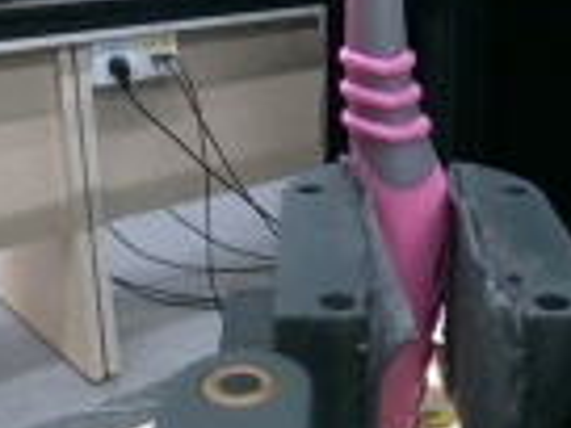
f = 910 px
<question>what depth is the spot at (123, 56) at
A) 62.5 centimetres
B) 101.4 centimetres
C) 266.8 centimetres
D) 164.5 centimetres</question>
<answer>D) 164.5 centimetres</answer>
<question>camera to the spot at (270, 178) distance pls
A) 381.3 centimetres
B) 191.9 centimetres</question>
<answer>B) 191.9 centimetres</answer>
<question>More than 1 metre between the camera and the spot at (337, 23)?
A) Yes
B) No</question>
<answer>A) Yes</answer>
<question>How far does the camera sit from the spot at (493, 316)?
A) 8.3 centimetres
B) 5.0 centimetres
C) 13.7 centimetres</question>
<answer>A) 8.3 centimetres</answer>
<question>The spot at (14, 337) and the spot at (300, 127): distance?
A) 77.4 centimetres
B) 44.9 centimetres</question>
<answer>A) 77.4 centimetres</answer>
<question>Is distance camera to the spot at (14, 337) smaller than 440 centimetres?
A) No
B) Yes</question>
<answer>B) Yes</answer>
